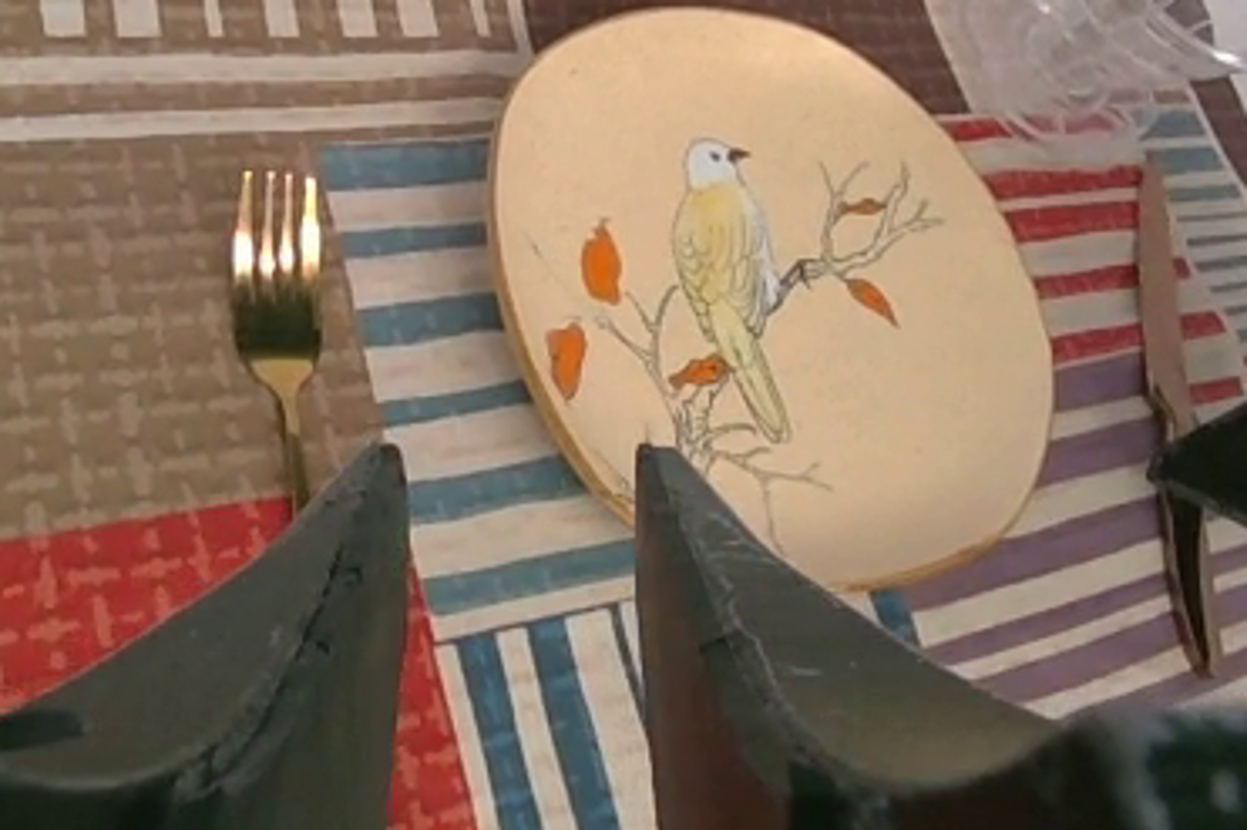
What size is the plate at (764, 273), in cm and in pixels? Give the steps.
Actual span: about 19.4 cm
Edges: (655, 13), (878, 586)
Span in the image = sqrt((878 - 655)^2 + (586 - 13)^2) = 615 px
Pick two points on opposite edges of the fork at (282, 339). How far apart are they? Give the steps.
Actual span: about 2.2 cm
Edges: (236, 339), (320, 339)
Span in the image = 320 - 236 = 84 px
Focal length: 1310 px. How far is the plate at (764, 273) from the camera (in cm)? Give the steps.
Distance = focal length * actual span / span in the image = 1310 * 19.4 / 615 = 41.3 cm
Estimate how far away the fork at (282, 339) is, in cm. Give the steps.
Distance = focal length * actual span / span in the image = 1310 * 2.2 / 84 = 34.3 cm
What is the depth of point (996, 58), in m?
0.52
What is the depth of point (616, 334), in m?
0.39
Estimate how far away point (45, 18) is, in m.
0.37
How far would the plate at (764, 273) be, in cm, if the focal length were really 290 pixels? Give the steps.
Distance = focal length * actual span / span in the image = 290 * 19.4 / 615 = 9.1 cm
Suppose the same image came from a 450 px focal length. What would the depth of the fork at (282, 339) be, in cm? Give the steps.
Distance = focal length * actual span / span in the image = 450 * 2.2 / 84 = 11.8 cm
